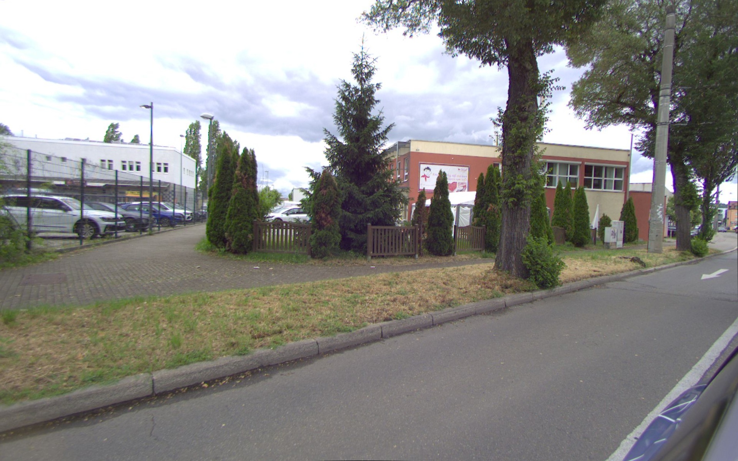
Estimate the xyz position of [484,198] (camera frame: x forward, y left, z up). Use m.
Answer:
(15.69, -4.95, 1.08)

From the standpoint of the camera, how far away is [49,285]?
6976 mm

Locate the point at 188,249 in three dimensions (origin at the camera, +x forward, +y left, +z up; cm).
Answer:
(1331, 614, -77)

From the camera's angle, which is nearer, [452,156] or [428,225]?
[428,225]

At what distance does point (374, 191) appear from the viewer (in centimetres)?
1356

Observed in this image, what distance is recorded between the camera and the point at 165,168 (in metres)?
64.9

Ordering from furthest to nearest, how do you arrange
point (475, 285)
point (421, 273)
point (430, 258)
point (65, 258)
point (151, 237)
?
point (151, 237)
point (430, 258)
point (65, 258)
point (421, 273)
point (475, 285)

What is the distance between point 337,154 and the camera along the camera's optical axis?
534 inches

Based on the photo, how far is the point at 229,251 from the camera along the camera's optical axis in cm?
1238

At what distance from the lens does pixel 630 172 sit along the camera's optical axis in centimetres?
2987

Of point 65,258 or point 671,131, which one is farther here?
point 671,131

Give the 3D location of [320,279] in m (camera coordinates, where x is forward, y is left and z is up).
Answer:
(8.60, 0.98, -1.15)

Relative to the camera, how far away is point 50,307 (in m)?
5.47

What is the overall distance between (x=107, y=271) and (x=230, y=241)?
3.82 m

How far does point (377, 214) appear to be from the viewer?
12.6m

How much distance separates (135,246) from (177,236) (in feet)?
15.0

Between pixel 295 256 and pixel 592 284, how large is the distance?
804 cm

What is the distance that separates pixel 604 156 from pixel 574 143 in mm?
2833

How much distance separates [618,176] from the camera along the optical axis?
29848 millimetres

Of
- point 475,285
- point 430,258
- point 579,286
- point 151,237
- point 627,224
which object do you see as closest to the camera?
point 475,285

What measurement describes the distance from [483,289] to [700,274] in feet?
33.0

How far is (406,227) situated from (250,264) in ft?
16.8

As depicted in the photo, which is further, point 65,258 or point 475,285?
point 65,258
